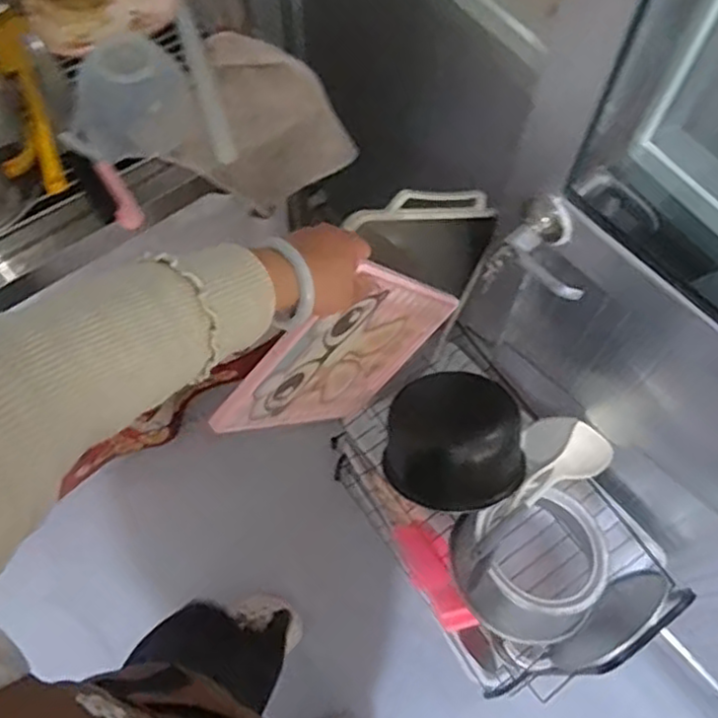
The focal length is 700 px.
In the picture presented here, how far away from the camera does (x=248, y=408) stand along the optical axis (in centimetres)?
69.6

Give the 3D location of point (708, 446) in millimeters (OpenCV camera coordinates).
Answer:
(441, 110, 883)

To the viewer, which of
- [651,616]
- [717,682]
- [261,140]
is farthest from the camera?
[717,682]

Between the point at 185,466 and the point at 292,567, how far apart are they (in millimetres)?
308

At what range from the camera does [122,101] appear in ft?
2.85

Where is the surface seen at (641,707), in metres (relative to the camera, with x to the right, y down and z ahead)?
(0.542, 0.668, 1.343)

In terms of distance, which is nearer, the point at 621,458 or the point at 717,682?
the point at 621,458

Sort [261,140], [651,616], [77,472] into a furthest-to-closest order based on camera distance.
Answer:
[77,472] > [261,140] > [651,616]

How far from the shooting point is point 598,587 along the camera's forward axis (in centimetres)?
87.2

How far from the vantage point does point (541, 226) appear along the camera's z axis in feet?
2.51

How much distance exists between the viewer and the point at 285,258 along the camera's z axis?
1.800 ft

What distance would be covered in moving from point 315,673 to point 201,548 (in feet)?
1.11

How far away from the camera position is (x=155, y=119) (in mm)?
886

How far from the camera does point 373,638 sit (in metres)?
1.30

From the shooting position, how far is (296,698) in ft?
4.14

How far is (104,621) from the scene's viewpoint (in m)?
1.36

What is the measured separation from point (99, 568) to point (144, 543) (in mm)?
95

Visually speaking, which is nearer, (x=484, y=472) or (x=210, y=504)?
(x=484, y=472)

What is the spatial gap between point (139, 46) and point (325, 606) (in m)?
1.02

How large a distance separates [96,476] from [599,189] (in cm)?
111.6

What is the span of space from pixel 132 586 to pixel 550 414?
90.3 centimetres

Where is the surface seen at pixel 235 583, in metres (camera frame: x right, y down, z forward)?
(-0.248, 0.449, 1.402)

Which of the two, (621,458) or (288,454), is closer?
(621,458)
